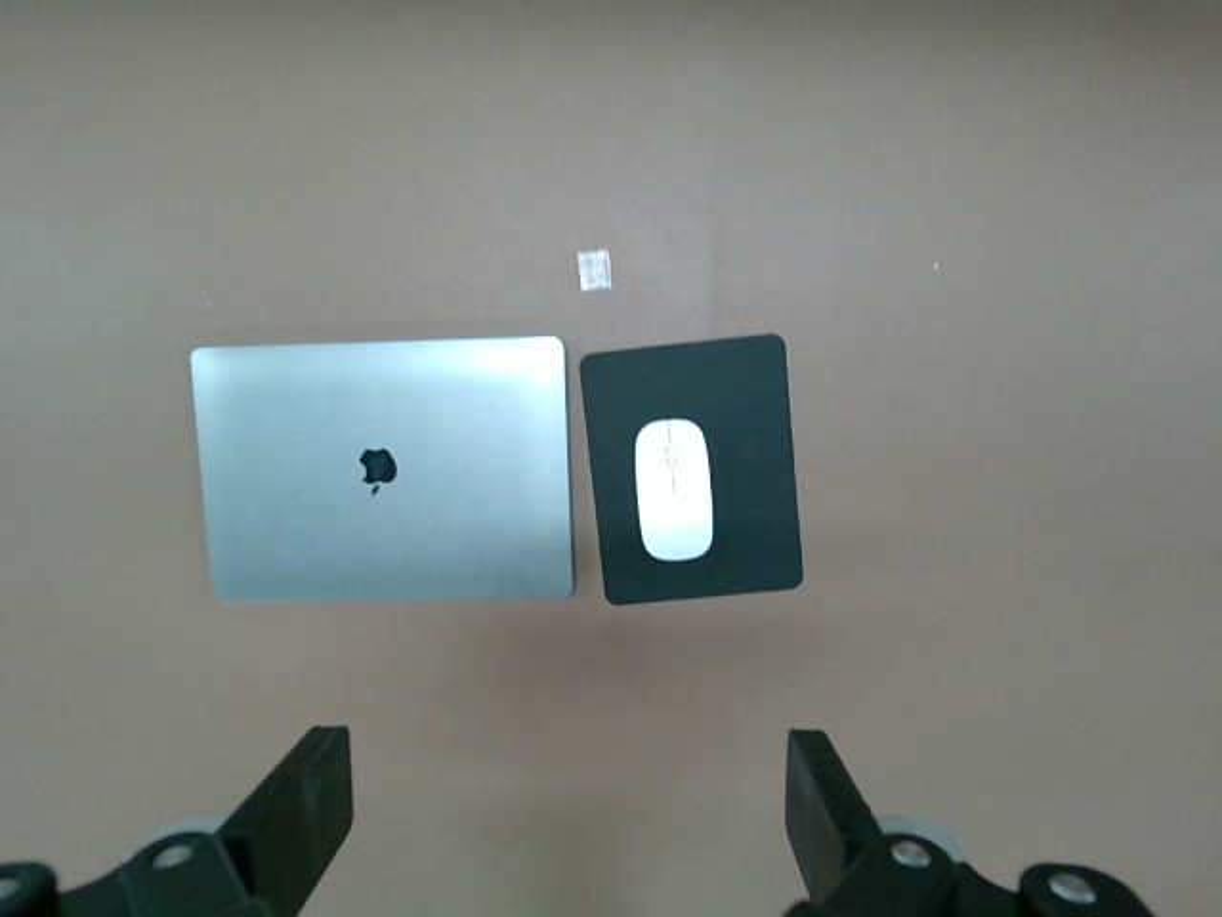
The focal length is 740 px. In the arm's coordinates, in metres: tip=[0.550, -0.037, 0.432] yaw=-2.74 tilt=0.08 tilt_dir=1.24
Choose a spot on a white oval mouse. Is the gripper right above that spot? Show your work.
White oval mouse: pixel (673, 449)
Spot straight below the gripper: (633, 464)
Offset right in the picture ≈ 0.032 m
Offset up in the picture ≈ 0.011 m
Picture right, in the arm's axes = (cos(yaw), sin(yaw)) = (cos(-2.74), sin(-2.74)) = (-0.920, -0.391)
Picture up, in the arm's axes = (-sin(yaw), cos(yaw)) = (0.391, -0.920)
Move = offset right * picture right + offset up * picture up = 0.032 * (-0.920, -0.391) + 0.011 * (0.391, -0.920) = (-0.025, -0.023) m
New position = tip + move = (0.550, -0.037) + (-0.025, -0.023) = (0.525, -0.060) m
Distance to move = sqrt((-0.025)^2 + (-0.023)^2) = 0.034 m
Lined up (within 0.02 m)? 0.034 >= 0.02, so no
